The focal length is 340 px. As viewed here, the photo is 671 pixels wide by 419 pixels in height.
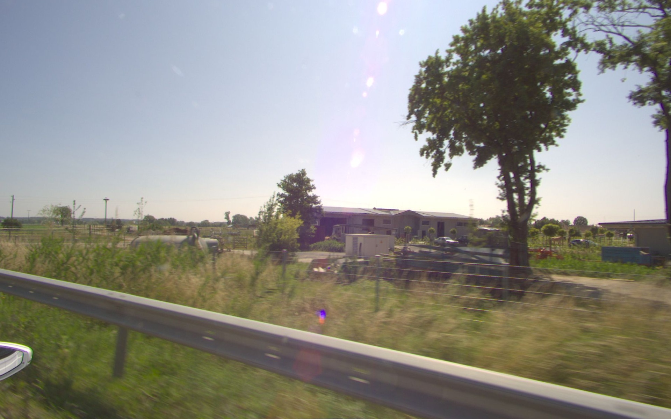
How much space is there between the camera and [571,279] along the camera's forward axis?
18.3 metres

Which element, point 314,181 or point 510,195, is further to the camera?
point 314,181

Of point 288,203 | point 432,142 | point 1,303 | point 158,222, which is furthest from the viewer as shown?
point 158,222

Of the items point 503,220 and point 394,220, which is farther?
point 394,220

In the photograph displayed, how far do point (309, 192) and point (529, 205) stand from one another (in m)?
26.1

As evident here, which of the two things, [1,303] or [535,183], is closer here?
[1,303]

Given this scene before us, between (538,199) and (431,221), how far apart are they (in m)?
57.8

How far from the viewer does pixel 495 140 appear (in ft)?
66.2

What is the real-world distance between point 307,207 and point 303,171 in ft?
13.1

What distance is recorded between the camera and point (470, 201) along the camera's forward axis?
990cm

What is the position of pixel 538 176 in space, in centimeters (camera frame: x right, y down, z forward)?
(1211, -228, 2052)

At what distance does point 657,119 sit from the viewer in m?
17.9

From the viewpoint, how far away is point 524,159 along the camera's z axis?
22.1 m

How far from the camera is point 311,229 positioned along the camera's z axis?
41.2m

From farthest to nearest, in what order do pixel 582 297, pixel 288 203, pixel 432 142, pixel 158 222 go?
pixel 158 222 → pixel 288 203 → pixel 432 142 → pixel 582 297

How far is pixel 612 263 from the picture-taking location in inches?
907

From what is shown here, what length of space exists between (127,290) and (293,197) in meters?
32.4

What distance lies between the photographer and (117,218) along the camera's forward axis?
26.5 ft

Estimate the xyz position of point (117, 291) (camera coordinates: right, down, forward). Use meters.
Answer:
(-4.21, 1.41, 6.63)

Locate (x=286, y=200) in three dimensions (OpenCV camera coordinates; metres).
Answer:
(-5.58, -1.66, 38.73)

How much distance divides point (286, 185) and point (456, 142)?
21.9 meters

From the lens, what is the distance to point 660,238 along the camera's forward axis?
77.4 feet

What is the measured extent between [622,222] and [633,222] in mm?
654
